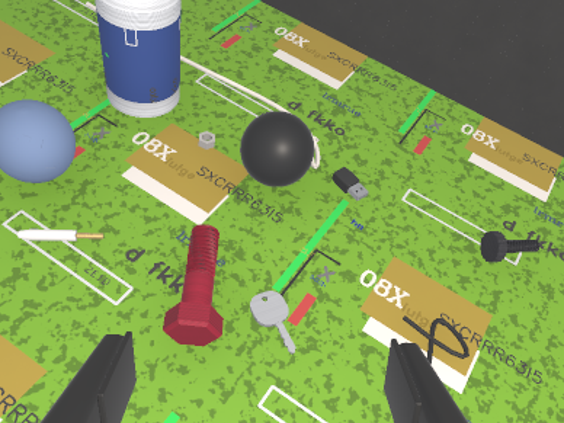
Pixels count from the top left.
> Let me know the depth of the ball at <31, 141>. [centimetres]
about 33.5 cm
> Sideways distance, fingertips to the nut at <207, 143>, in centimetres?
5.0 cm left
> Straight-line distance, gripper fingertips to the USB stick at <349, 183>, in centimetres?
about 32.2 cm
> Work out how far left or right the ball at <31, 141> is from the claw. [centimetres]
15.4 cm left
> 10 cm forward along the gripper axis — would that still leave it short of the key at <272, 314>? (yes/no)
yes
> Give me the side offset to the bolt at <196, 294>, measured from the fingertips. [centimetres]
4.3 cm left
